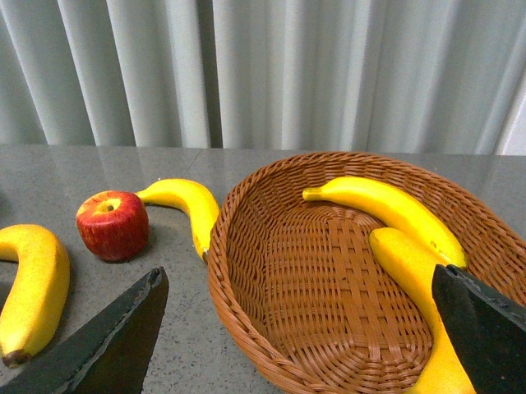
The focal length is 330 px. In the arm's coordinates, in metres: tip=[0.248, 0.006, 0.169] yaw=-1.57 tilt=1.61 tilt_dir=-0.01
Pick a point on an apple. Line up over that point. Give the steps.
Apple: pixel (112, 217)
Going straight down, the gripper lands: below the image
Error right in the image ≈ -0.161 m
Error up in the image ≈ 0.201 m
Image right, in the arm's axes = (cos(yaw), sin(yaw)) = (cos(-1.57), sin(-1.57)) = (0.001, -1.000)
Image up, in the arm's axes = (-sin(yaw), cos(yaw)) = (1.000, 0.001)
Move = error right · image right + error up · image up = -0.161 · (0.001, -1.000) + 0.201 · (1.000, 0.001) = (0.201, 0.161) m
New position = tip + move = (0.248, 0.006) + (0.201, 0.161) = (0.449, 0.167) m
Length of the move = √(0.201² + 0.161²) = 0.258 m
Lined up before moving (within 0.02 m)? 0.258 ≥ 0.02, so no
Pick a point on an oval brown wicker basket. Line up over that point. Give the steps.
Oval brown wicker basket: pixel (324, 323)
Going straight down, the gripper lands: below the image
Error right in the image ≈ 0.037 m
Error up in the image ≈ 0.108 m
Image right, in the arm's axes = (cos(yaw), sin(yaw)) = (cos(-1.57), sin(-1.57)) = (0.001, -1.000)
Image up, in the arm's axes = (-sin(yaw), cos(yaw)) = (1.000, 0.001)
Move = error right · image right + error up · image up = 0.037 · (0.001, -1.000) + 0.108 · (1.000, 0.001) = (0.108, -0.037) m
New position = tip + move = (0.248, 0.006) + (0.108, -0.037) = (0.356, -0.031) m
Length of the move = √(0.108² + (-0.037)²) = 0.114 m
Lined up before moving (within 0.02 m)? 0.114 ≥ 0.02, so no
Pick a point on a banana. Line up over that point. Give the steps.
Banana: pixel (29, 318)
Going straight down, the gripper lands: below the image
Error right in the image ≈ -0.188 m
Error up in the image ≈ 0.097 m
Image right, in the arm's axes = (cos(yaw), sin(yaw)) = (cos(-1.57), sin(-1.57)) = (0.001, -1.000)
Image up, in the arm's axes = (-sin(yaw), cos(yaw)) = (1.000, 0.001)
Move = error right · image right + error up · image up = -0.188 · (0.001, -1.000) + 0.097 · (1.000, 0.001) = (0.097, 0.188) m
New position = tip + move = (0.248, 0.006) + (0.097, 0.188) = (0.345, 0.194) m
Length of the move = √(0.097² + 0.188²) = 0.212 m
Lined up before moving (within 0.02 m)? 0.212 ≥ 0.02, so no
